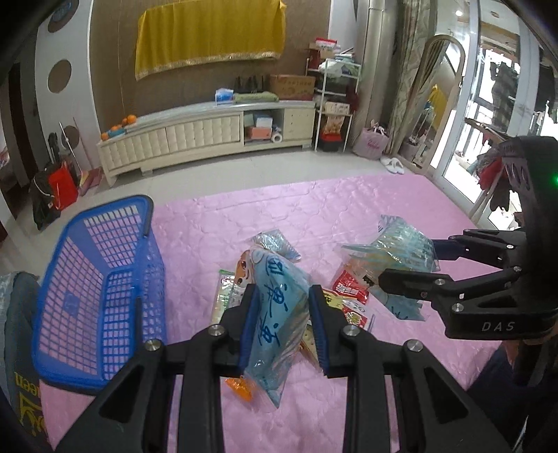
Q: What's the camera's distance to the surface at 349,135?
A: Around 66.3 inches.
Q: What's the camera's distance to the surface at 285,249?
A: Around 13.7 inches.
Q: What's the camera's distance to the surface at 263,129?
A: Around 57.9 inches.
